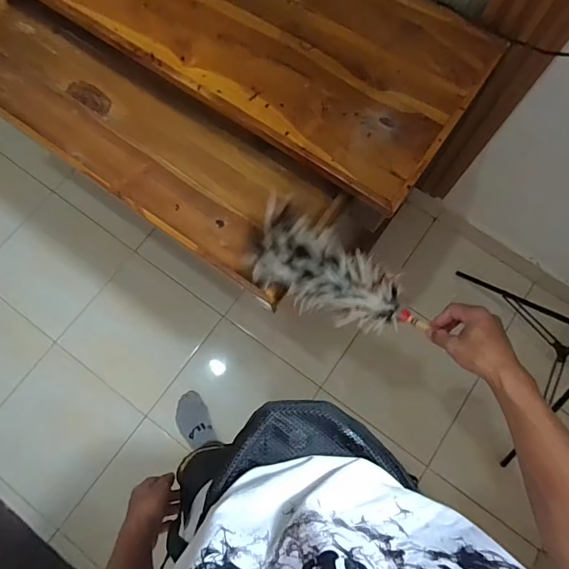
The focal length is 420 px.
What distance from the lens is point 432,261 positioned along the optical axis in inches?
62.28

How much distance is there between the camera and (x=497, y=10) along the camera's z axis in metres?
0.846

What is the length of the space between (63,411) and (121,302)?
0.417 m

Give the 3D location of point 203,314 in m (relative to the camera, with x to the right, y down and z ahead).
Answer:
(-0.310, 0.112, 1.608)

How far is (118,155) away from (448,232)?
3.728ft

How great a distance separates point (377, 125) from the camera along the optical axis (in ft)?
2.648

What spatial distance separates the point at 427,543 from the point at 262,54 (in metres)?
0.876

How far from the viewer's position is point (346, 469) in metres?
0.414

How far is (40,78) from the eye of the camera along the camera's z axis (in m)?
0.994

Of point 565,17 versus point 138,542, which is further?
point 565,17

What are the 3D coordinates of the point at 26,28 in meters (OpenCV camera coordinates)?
(-0.634, -0.629, 1.025)

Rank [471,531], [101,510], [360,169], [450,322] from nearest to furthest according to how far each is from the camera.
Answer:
[471,531], [450,322], [360,169], [101,510]

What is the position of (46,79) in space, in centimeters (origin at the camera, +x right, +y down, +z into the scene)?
(-56.9, -49.0, 99.6)

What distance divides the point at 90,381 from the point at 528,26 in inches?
61.63

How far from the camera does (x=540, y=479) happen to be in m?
0.445

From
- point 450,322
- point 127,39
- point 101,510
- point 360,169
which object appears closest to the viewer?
point 450,322

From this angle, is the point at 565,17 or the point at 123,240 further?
the point at 123,240

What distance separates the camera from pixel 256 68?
85.5 cm

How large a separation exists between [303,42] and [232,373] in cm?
100.7

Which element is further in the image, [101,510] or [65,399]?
[65,399]

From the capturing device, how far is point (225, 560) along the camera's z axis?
30.2cm

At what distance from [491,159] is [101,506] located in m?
1.583

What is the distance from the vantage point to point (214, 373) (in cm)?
143.0
